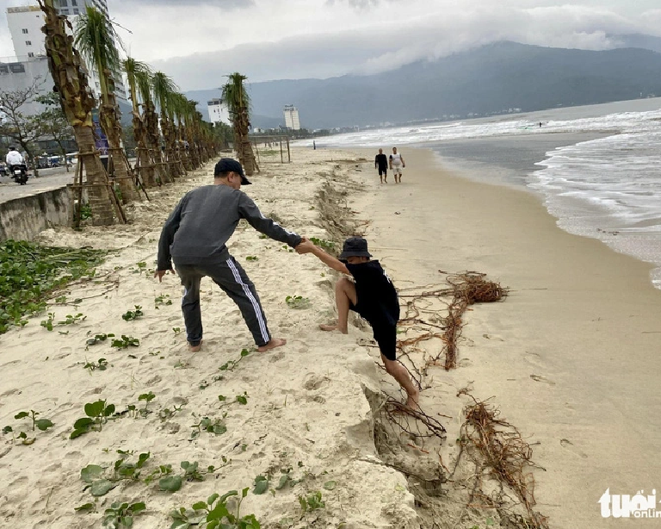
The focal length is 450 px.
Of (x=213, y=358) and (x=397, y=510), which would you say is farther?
(x=213, y=358)

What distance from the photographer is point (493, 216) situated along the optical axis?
1174 centimetres

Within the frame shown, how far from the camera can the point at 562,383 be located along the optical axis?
422 cm

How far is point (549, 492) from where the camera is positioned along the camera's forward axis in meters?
3.07

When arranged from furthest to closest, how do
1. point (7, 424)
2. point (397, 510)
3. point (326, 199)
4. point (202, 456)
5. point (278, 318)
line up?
point (326, 199) > point (278, 318) > point (7, 424) > point (202, 456) > point (397, 510)

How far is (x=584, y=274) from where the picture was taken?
23.3ft

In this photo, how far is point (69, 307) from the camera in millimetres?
5719

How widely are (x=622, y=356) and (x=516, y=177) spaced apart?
15.2 m

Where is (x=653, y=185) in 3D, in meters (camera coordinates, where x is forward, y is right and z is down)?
(13.77, 9.99, -2.44)

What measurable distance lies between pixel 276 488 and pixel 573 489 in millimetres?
2076

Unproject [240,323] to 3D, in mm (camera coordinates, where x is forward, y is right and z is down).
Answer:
(4867, -983, 645)

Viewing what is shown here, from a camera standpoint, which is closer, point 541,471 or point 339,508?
point 339,508

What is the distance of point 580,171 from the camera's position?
18.3 m

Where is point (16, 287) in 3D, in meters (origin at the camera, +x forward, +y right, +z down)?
(6.47, -4.56, 0.33)

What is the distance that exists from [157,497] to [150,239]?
7322 millimetres

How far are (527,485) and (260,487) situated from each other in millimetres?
1901

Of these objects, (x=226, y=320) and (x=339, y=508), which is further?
(x=226, y=320)

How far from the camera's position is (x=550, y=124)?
6034cm

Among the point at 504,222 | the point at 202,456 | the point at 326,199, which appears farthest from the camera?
the point at 326,199

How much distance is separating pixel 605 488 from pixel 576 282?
435 cm

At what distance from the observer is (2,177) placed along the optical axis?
76.1ft

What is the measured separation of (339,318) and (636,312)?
402 centimetres

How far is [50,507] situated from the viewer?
2525 mm
